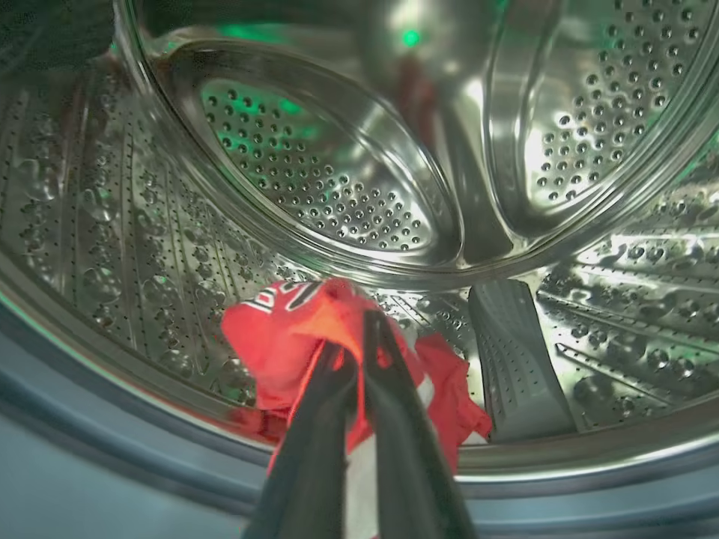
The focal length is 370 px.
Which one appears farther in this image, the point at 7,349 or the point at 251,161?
the point at 251,161

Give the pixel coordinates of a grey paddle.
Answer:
(518, 360)

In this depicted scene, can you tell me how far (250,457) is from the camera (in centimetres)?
18.4

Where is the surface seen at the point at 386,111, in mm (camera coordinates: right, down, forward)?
(27, -155, 366)

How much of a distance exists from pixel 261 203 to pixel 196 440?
0.293 m

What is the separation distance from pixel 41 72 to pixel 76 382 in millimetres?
281

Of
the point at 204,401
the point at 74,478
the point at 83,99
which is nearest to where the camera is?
the point at 74,478

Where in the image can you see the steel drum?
(106, 248)

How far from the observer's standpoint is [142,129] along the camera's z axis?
0.366m

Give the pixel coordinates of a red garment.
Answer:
(278,337)

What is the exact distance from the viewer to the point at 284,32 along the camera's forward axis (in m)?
0.337

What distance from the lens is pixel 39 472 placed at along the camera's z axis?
141 mm

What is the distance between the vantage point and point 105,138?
33.9cm

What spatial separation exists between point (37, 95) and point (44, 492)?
31.1 cm

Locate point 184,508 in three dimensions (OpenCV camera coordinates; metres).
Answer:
(-0.081, 0.111, 0.161)

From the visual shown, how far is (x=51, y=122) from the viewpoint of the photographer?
30.2 cm

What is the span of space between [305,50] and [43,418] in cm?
34.3

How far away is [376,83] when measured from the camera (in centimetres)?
35.3

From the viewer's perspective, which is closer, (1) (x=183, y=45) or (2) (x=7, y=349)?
(2) (x=7, y=349)

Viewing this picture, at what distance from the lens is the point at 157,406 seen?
0.188 meters
